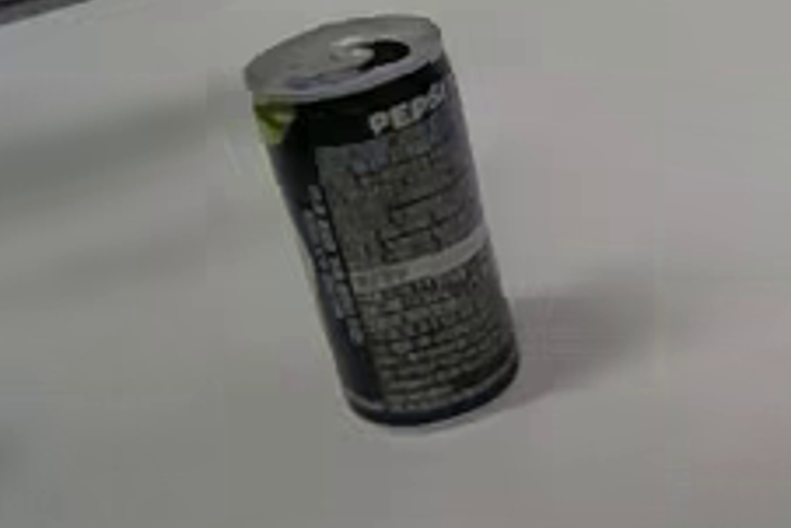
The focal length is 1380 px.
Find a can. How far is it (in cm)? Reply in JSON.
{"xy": [369, 145], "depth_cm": 34.2}
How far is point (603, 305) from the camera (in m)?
0.43
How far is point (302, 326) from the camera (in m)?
0.45
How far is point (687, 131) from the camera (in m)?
0.53
